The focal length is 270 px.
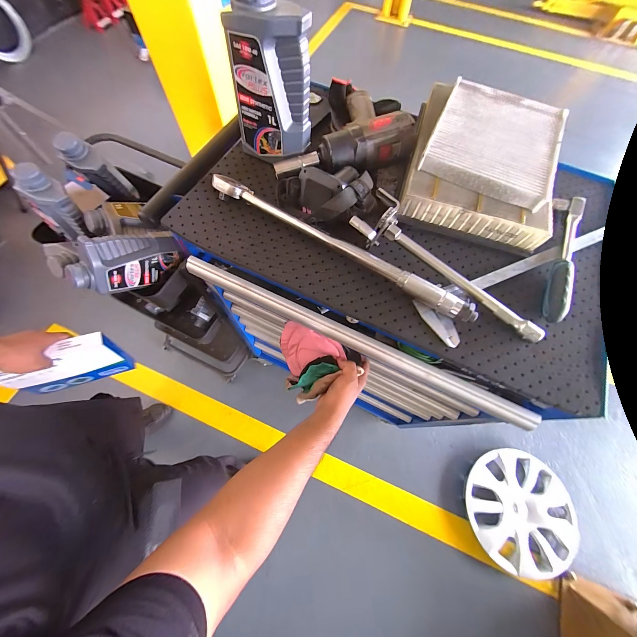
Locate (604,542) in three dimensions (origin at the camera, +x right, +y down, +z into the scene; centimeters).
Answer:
(114.4, 89.6, 108.6)

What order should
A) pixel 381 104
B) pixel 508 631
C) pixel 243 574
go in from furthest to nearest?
pixel 508 631, pixel 381 104, pixel 243 574

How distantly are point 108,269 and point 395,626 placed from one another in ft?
5.245

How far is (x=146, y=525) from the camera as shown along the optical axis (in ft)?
1.329

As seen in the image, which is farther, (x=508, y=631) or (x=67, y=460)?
(x=508, y=631)

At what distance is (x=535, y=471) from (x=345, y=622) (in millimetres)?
983

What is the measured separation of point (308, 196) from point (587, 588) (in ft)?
5.548

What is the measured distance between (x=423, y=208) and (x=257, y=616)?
5.161 feet

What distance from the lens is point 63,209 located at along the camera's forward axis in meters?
0.568

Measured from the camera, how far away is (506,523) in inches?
41.03

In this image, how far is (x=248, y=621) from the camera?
107.9cm

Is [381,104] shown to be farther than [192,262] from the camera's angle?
Yes

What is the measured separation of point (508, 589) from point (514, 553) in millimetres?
234

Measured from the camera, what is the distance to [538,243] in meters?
0.406

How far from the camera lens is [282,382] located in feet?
4.124

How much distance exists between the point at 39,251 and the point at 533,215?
2179 millimetres

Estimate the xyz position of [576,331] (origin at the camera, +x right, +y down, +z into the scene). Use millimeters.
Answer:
(366, 18, 386)

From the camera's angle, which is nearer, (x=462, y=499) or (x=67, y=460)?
(x=67, y=460)

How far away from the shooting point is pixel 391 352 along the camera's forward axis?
41.7 centimetres

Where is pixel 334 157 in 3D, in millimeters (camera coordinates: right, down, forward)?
(27, -269, 455)

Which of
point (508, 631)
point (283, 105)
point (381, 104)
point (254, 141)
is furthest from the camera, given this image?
point (508, 631)

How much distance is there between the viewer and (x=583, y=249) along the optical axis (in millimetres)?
440

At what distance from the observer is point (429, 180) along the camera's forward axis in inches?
16.41
